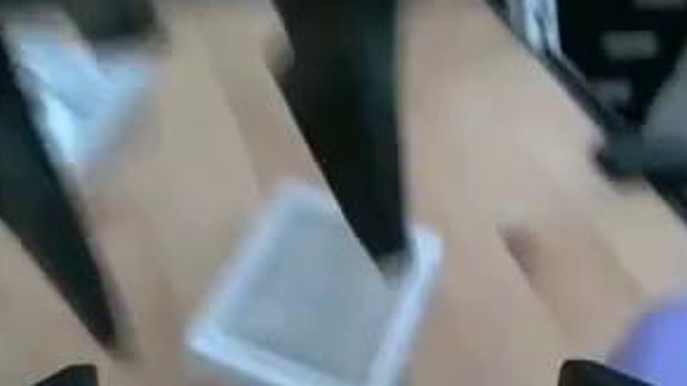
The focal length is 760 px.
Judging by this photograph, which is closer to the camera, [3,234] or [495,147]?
[3,234]

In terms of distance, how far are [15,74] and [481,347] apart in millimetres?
195

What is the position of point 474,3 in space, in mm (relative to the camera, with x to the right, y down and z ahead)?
(78, -116, 493)

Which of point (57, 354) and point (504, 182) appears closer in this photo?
point (57, 354)

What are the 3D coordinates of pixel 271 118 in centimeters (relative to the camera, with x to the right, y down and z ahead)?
(-3.5, -3.5, 36.5)

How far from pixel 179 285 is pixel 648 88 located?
500 millimetres

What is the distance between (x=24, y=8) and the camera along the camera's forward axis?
0.533 ft

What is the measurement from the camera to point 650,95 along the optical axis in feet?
2.174

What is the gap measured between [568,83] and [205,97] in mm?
201

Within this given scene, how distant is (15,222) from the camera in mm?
149

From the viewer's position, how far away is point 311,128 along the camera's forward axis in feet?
0.684

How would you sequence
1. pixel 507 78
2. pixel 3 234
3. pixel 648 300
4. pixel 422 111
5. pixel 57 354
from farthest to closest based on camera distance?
1. pixel 507 78
2. pixel 422 111
3. pixel 648 300
4. pixel 3 234
5. pixel 57 354

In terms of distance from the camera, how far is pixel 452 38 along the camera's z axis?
1.491 feet

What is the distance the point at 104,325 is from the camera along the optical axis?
151 millimetres

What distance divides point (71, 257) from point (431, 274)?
159 millimetres

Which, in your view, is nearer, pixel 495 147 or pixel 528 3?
pixel 495 147

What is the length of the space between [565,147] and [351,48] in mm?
229

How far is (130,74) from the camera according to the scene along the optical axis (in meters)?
0.341

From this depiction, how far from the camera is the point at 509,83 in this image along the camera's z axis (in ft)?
1.397

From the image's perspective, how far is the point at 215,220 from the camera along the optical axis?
306 millimetres

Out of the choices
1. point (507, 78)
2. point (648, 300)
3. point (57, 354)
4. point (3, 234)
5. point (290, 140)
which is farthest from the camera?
point (507, 78)

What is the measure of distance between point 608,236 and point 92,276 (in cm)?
25.3

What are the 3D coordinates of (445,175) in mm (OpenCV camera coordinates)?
(45, -7, 356)
